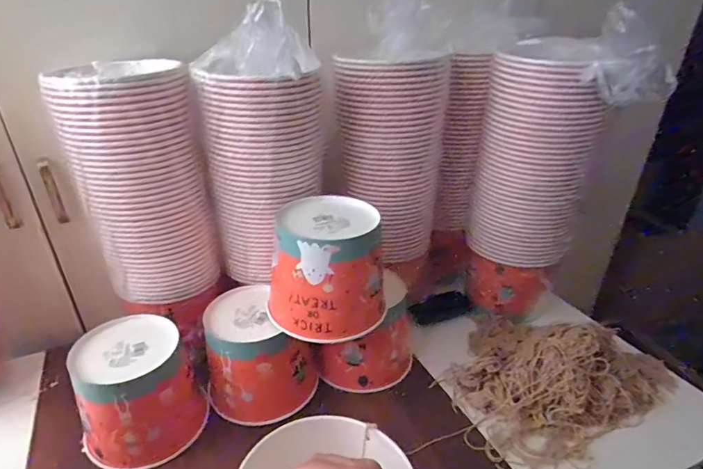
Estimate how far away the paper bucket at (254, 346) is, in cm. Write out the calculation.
Opposite edges: (260, 283), (260, 426)
Physical size: about 20.3 cm
Apparent size = 426 - 283 = 143 px
Focal length: about 450 px
Distance = focal length * physical size / apparent size = 450 * 20.3 / 143 = 63.9 cm
